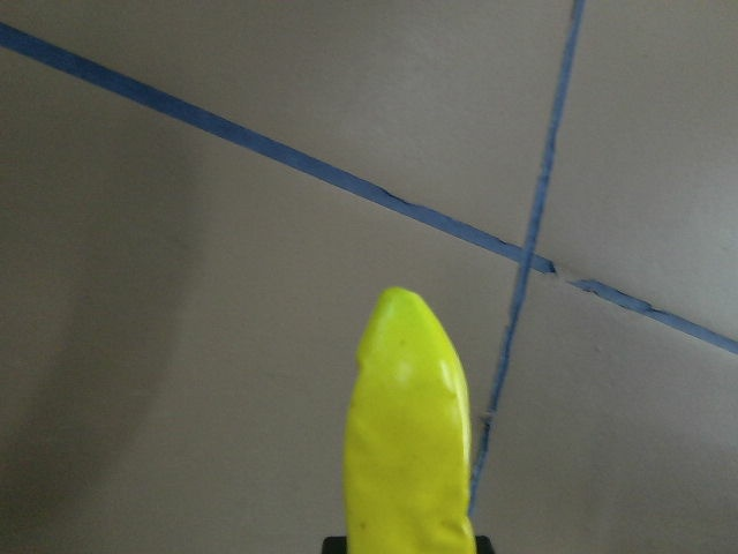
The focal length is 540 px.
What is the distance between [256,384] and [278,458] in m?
0.04

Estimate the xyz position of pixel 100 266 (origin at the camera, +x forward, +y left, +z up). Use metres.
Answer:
(0.254, 0.127, 0.007)

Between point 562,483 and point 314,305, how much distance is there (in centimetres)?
22.1

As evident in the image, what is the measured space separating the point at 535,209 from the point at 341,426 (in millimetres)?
192

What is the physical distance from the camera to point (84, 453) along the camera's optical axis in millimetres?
252

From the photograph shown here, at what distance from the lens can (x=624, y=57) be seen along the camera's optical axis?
0.40 meters

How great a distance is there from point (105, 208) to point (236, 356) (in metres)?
0.10

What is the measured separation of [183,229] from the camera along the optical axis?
27.0 cm

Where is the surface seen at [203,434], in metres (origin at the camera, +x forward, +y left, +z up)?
(0.274, 0.085, -0.079)

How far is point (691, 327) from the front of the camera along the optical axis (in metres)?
0.43

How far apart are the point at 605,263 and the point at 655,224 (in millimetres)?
61

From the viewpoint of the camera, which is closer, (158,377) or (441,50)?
(158,377)

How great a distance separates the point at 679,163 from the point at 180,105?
0.38m

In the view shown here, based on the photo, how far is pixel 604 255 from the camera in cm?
39.0

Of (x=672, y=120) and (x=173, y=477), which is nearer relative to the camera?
(x=173, y=477)

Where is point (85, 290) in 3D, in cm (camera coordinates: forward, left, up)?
(25.2, 13.3, -0.5)

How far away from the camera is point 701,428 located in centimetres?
43.5

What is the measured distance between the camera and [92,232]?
253 millimetres

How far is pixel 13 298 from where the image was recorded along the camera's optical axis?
240 millimetres

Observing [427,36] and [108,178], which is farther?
[427,36]

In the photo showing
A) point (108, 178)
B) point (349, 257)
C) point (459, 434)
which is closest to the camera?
point (459, 434)

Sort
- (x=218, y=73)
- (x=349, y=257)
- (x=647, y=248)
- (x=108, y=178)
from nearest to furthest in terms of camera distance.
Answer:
1. (x=108, y=178)
2. (x=218, y=73)
3. (x=349, y=257)
4. (x=647, y=248)

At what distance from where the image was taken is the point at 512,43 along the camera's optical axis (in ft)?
1.17
